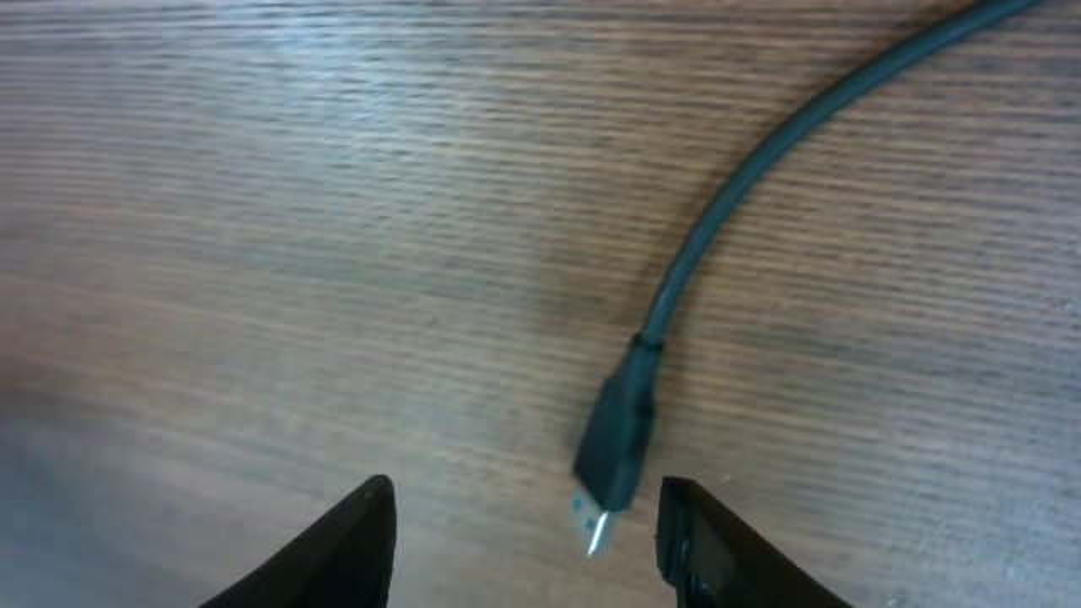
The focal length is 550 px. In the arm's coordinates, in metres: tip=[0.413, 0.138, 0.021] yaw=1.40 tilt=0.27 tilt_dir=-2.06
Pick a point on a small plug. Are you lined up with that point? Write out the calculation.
Small plug: pixel (610, 458)
Going straight down, the gripper lands at: (570, 412)
Offset right in the image ≈ 0.009 m
Offset up in the image ≈ -0.008 m
Image right, in the arm's axes = (cos(yaw), sin(yaw)) = (cos(1.40), sin(1.40)) = (0.170, 0.985)
Image up, in the arm's axes = (-sin(yaw), cos(yaw)) = (-0.985, 0.170)
Move = offset right × image right + offset up × image up = 0.009 × (0.170, 0.985) + (-0.008) × (-0.985, 0.170) = (0.009, 0.008) m
New position = tip + move = (0.413, 0.138) + (0.009, 0.008) = (0.422, 0.146) m
Distance to move = √(0.009² + 0.008²) = 0.012 m
Lined up (within 0.02 m)? 0.012 < 0.02, so yes
